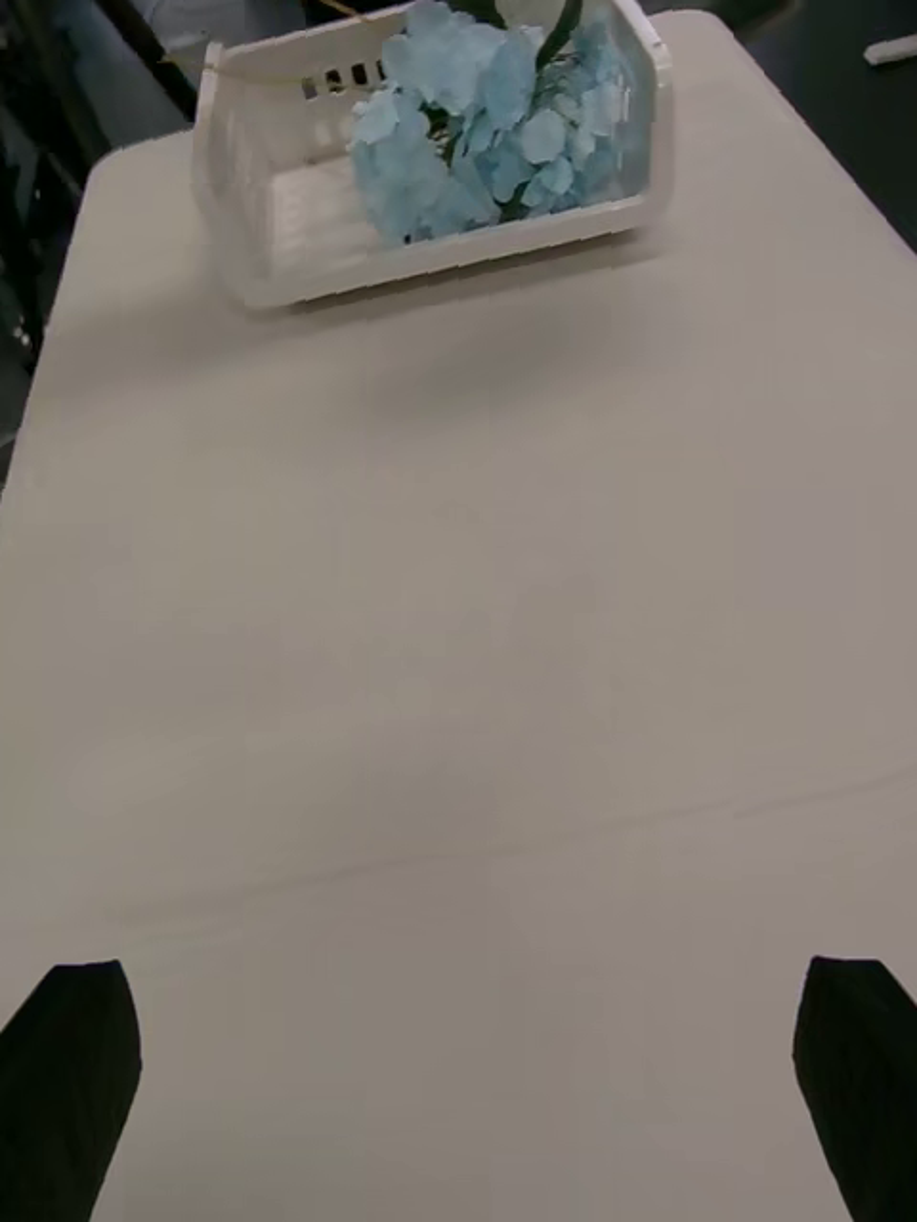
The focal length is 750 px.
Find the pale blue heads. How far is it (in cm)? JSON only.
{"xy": [486, 115], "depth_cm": 56.8}
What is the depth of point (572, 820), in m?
0.379
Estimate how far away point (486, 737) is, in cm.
41.1
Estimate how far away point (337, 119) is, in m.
0.740
